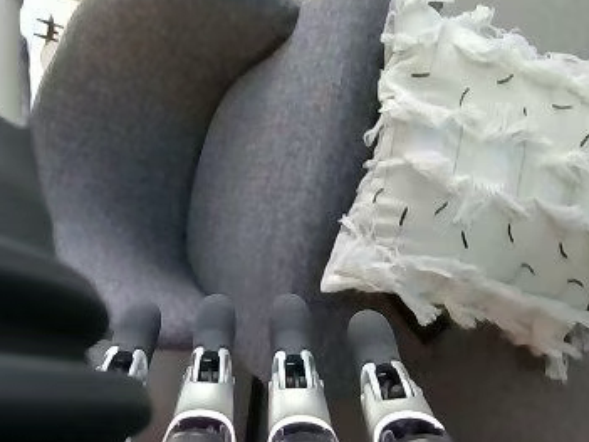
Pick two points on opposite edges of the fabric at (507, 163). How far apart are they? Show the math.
True size ≈ 34.8 cm
Opposite edges: (455, 321), (544, 55)
Size in the image = √((544 - 455)² + (321 - 55)²) = 280 px
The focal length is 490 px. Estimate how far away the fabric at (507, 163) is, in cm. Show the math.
Distance = focal length · true size / size in the image = 490 · 34.8 / 280 = 60.9 cm
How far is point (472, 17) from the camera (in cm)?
61.7
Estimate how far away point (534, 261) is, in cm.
60.6
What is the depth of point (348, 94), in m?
0.685
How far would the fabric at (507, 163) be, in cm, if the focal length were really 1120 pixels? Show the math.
Distance = focal length · true size / size in the image = 1120 · 34.8 / 280 = 139.2 cm
